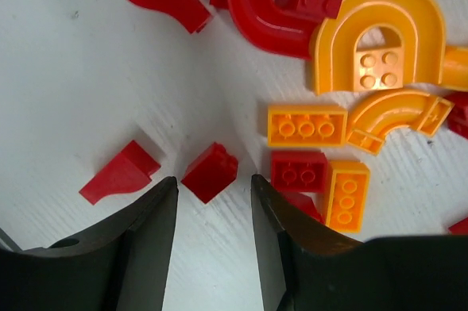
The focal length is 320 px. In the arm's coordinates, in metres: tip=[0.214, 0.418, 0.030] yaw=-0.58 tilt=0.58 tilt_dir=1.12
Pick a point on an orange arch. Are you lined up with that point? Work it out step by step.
Orange arch: at (399, 6)
Going straight down, the gripper lands at: (213, 182)
Error right in the image ≈ 0.070 m
Error up in the image ≈ 0.075 m
Image right, in the arm's axes = (cos(yaw), sin(yaw)) = (cos(-0.58), sin(-0.58)) = (0.836, -0.548)
Image up, in the arm's axes = (-sin(yaw), cos(yaw)) = (0.548, 0.836)
Move = error right × image right + error up × image up = 0.070 × (0.836, -0.548) + 0.075 × (0.548, 0.836) = (0.100, 0.024) m
Goal = tip + move = (0.214, 0.418) + (0.100, 0.024) = (0.314, 0.442) m
Distance to move = √(0.100² + 0.024²) = 0.103 m
Lined up (within 0.02 m)? 0.103 ≥ 0.02, so no
